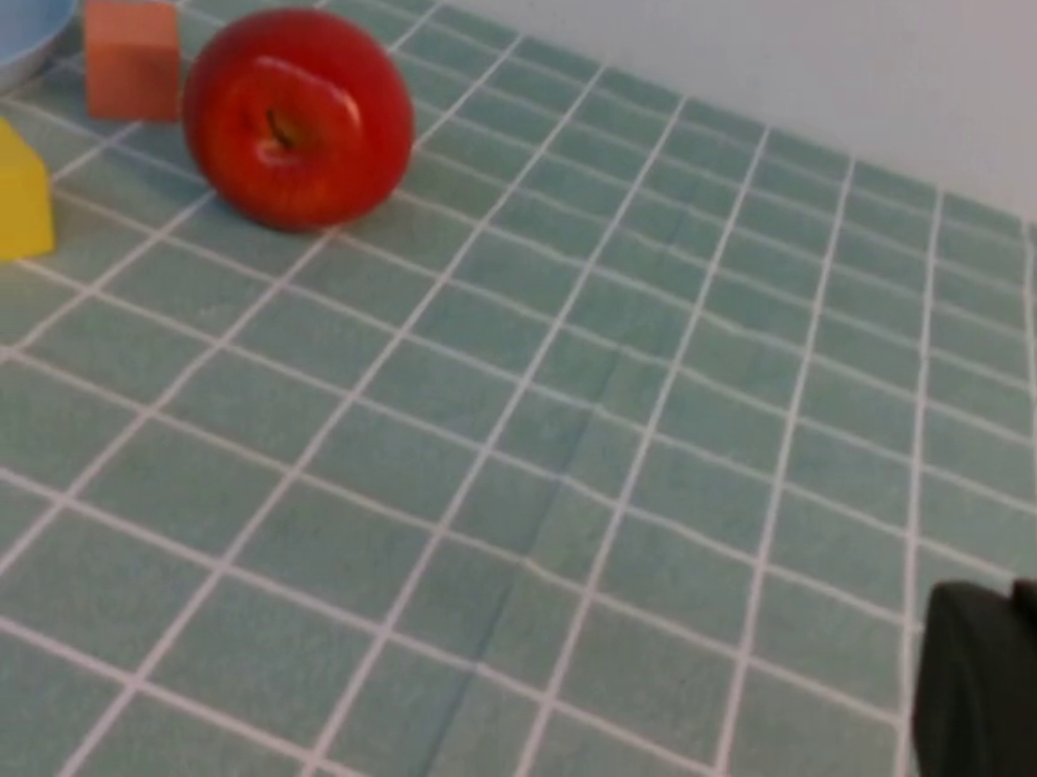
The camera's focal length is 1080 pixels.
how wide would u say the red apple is 8.2 cm
